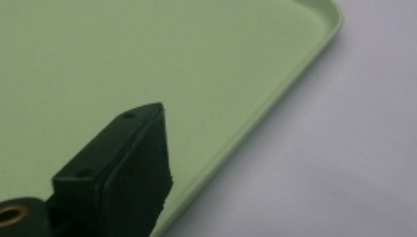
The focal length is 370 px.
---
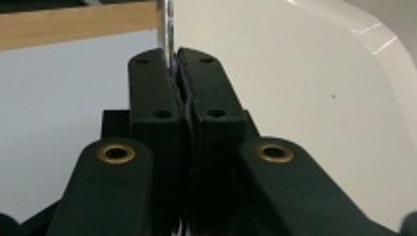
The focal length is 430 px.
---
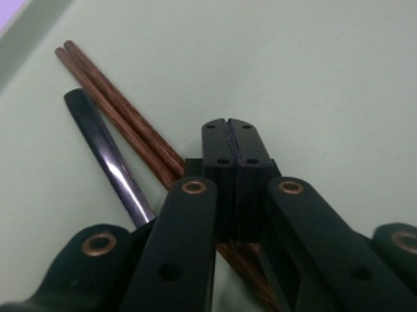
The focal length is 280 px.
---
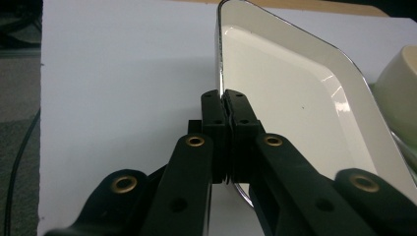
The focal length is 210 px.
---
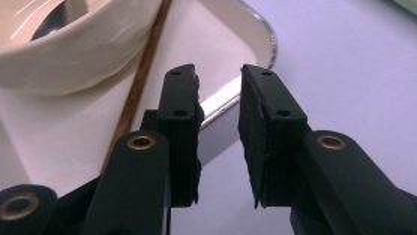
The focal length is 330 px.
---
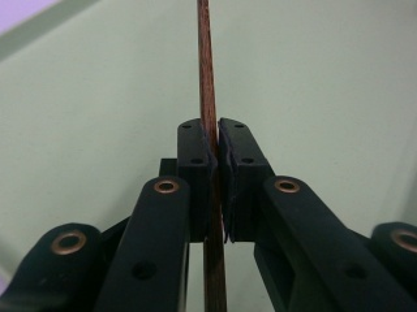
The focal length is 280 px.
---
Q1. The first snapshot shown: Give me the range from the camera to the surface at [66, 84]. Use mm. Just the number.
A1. 196

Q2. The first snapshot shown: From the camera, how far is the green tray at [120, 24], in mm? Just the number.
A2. 230

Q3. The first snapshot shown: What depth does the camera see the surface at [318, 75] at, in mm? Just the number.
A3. 208

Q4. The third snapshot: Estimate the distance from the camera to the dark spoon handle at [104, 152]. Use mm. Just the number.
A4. 114

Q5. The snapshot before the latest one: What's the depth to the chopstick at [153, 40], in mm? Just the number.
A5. 188

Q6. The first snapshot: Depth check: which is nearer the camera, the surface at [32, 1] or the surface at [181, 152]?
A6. surface at [181, 152]

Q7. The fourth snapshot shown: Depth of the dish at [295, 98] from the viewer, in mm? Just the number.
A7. 214

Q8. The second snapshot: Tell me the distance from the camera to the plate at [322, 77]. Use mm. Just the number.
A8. 223

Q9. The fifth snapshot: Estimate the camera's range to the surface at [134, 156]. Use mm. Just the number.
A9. 70

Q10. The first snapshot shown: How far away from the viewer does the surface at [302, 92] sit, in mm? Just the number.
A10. 199

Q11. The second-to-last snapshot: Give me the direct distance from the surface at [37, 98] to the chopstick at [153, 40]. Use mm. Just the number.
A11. 73

